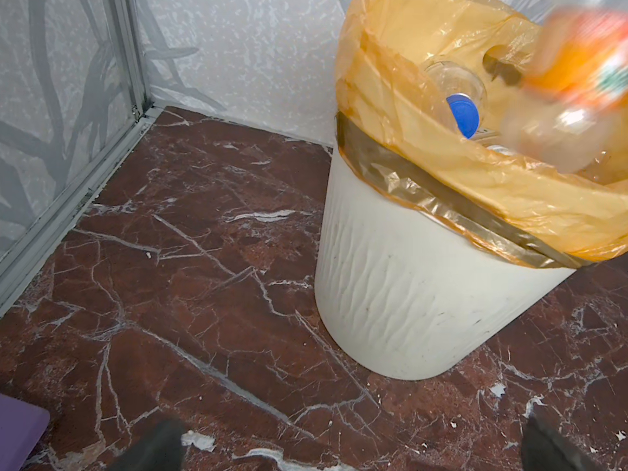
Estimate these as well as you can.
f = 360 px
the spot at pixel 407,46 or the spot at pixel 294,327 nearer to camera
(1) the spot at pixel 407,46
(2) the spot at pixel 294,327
(1) the spot at pixel 407,46

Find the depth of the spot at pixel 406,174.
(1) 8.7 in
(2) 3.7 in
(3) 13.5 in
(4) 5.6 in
(1) 8.7 in

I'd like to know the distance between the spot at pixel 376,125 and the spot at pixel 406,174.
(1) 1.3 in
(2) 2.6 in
(1) 1.3 in

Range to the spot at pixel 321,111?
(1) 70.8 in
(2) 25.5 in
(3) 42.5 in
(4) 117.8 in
(2) 25.5 in

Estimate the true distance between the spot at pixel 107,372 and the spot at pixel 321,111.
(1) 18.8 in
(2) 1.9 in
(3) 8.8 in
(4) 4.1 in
(1) 18.8 in

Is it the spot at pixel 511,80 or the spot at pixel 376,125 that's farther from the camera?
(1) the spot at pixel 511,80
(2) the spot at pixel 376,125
(1) the spot at pixel 511,80

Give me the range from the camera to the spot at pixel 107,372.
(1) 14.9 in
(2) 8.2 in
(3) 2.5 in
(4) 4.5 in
(1) 14.9 in

